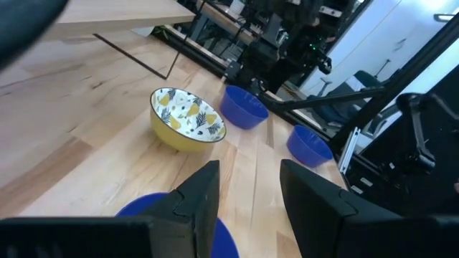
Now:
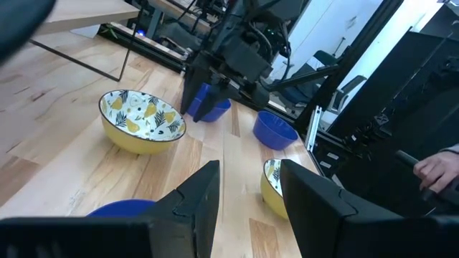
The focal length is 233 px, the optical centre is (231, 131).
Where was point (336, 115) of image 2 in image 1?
[370, 139]
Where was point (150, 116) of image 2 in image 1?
[192, 116]
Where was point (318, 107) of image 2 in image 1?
[357, 129]
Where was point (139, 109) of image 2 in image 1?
[183, 108]
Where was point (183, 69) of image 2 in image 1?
[224, 75]
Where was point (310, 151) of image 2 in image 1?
[343, 173]
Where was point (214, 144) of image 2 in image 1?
[248, 152]
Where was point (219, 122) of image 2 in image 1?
[255, 130]
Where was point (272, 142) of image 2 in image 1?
[305, 158]
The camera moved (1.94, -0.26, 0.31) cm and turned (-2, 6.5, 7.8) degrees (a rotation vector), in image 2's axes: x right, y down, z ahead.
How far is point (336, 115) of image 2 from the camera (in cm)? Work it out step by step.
Match in image 1: (370, 139)
Lens distortion: small
Without the rotation = (370, 139) rotated by (2, -6.5, -7.8) degrees = (336, 115)
Parallax in x = 336 - 336 = 0 px, too small to triangulate
Depth by eye ≈ 335.6 cm
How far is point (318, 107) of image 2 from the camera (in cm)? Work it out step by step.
Match in image 1: (357, 129)
Lens distortion: small
Without the rotation = (357, 129) rotated by (2, -6.5, -7.8) degrees = (323, 107)
Parallax in x = 323 - 318 = 5 px, too small to triangulate
Depth by eye ≈ 74.3 cm
